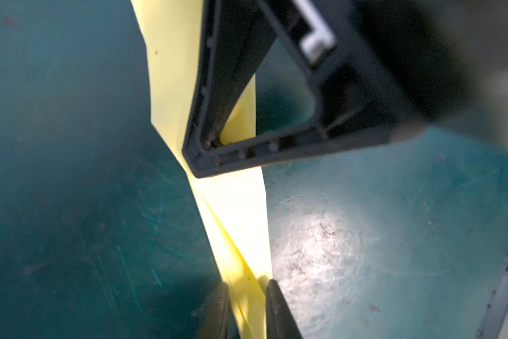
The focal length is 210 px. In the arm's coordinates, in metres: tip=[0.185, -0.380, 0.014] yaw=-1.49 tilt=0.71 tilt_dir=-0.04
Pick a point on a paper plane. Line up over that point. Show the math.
Paper plane: at (236, 209)
Where the gripper would land: (245, 276)
Gap right in the picture ≈ -0.005 m
Gap up in the picture ≈ 0.028 m
Picture right, in the arm's axes = (cos(yaw), sin(yaw)) = (cos(-1.49), sin(-1.49)) = (0.081, -0.997)
Picture up, in the arm's axes = (-sin(yaw), cos(yaw)) = (0.997, 0.081)
Move = gap right · picture right + gap up · picture up = -0.005 · (0.081, -0.997) + 0.028 · (0.997, 0.081) = (0.028, 0.007) m
Goal = tip + move = (0.185, -0.380) + (0.028, 0.007) = (0.213, -0.373) m
Distance to move = √(0.028² + 0.007²) = 0.029 m
Lined up before the move (within 0.02 m)? 0.029 ≥ 0.02, so no
